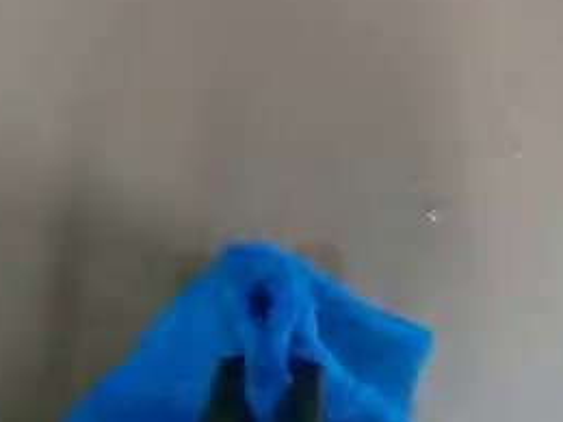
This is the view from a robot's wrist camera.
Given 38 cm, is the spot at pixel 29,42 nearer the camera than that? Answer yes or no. yes
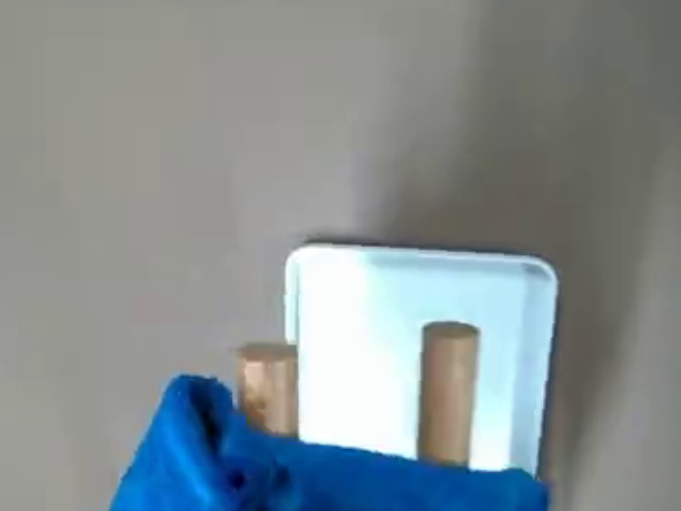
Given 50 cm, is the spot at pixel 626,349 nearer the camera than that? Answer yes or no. yes
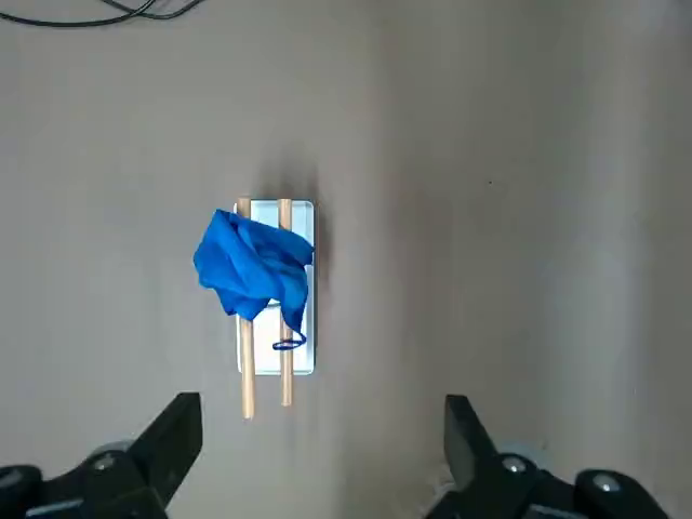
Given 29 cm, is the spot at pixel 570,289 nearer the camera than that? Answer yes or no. no
